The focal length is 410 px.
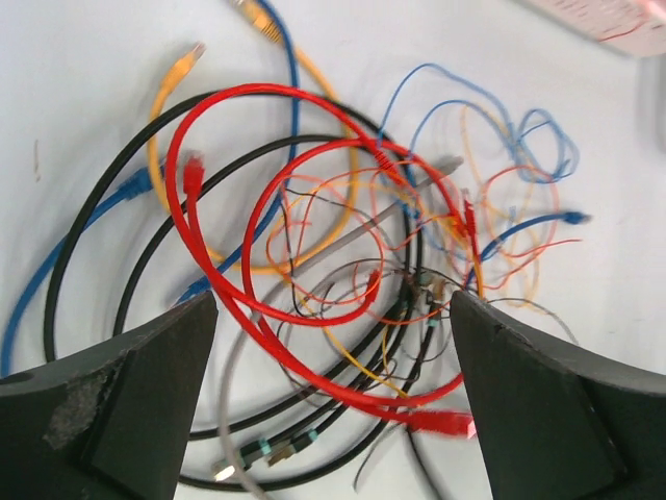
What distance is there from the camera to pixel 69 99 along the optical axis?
0.256 m

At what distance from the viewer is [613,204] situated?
496 millimetres

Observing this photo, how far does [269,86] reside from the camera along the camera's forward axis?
0.289m

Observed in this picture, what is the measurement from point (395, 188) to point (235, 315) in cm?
18.4

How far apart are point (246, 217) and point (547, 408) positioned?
25.6cm

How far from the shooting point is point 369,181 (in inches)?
13.67

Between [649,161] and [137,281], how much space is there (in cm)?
61.4

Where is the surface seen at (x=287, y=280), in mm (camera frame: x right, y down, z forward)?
(-38, 22, 319)

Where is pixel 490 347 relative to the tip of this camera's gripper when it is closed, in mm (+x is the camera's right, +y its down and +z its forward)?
(44, 8, -39)

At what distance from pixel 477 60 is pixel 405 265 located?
0.717 feet

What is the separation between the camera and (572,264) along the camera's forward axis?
1.530 feet

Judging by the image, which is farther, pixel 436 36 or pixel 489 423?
pixel 436 36

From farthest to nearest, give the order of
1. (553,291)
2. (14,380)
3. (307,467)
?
1. (553,291)
2. (307,467)
3. (14,380)

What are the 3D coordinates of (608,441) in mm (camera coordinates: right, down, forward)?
(43, 29, 63)

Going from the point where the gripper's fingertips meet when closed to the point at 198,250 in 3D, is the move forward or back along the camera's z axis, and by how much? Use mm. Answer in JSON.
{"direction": "forward", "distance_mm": 92}

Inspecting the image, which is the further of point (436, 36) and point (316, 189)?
point (436, 36)

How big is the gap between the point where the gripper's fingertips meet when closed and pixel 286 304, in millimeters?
175

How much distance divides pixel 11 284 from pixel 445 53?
39.0cm

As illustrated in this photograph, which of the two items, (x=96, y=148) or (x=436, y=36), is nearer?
(x=96, y=148)

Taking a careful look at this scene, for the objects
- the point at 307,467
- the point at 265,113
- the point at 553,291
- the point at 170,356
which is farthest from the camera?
the point at 553,291

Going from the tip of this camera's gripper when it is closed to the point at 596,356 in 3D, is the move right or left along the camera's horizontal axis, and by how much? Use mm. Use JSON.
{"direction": "right", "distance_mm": 58}

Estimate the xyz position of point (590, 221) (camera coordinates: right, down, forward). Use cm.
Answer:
(30.1, -3.8, 47.8)

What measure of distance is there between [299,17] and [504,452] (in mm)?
329

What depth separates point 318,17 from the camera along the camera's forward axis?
1.070 ft

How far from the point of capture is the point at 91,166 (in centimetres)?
26.1

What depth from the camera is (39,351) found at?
0.824 ft

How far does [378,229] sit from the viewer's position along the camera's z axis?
0.351 m
